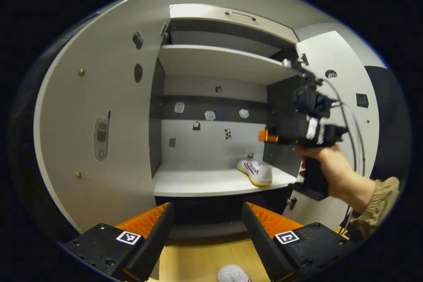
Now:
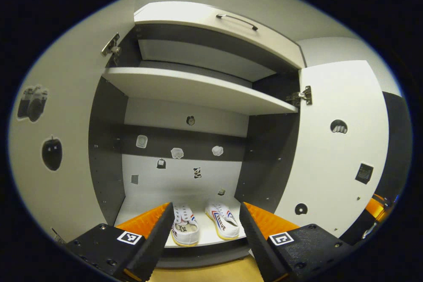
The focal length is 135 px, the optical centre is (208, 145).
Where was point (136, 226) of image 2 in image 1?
on the gripper
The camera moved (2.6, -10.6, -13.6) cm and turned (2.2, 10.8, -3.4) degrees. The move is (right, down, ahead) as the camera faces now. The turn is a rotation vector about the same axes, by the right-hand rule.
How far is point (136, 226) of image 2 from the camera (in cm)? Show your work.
Match in image 1: it moves with the camera, so can't triangulate
Depth ≈ 8.1 cm
